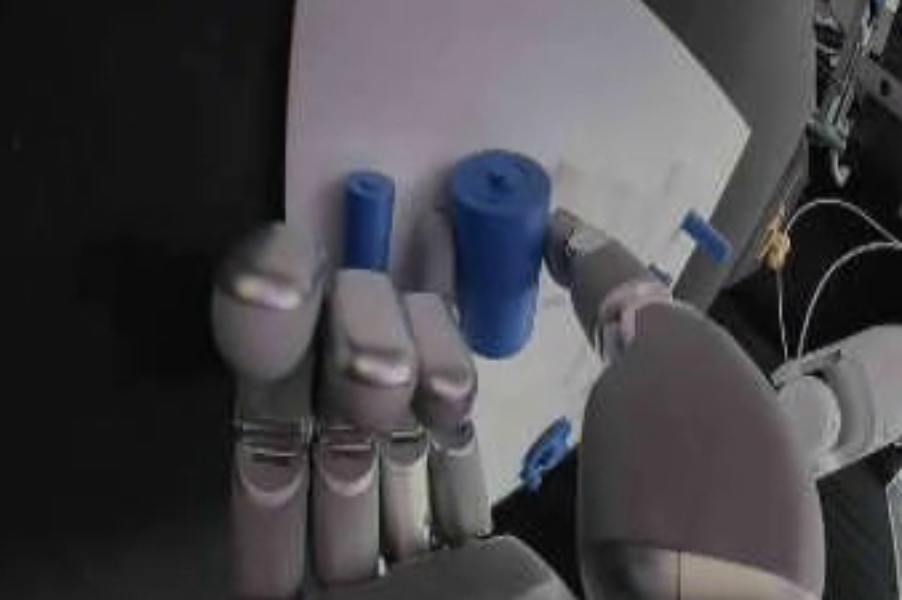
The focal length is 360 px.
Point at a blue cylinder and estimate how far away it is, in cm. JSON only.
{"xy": [500, 201], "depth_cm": 10.7}
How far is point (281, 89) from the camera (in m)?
0.073
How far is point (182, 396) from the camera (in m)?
0.097
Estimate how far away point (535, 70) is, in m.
0.112
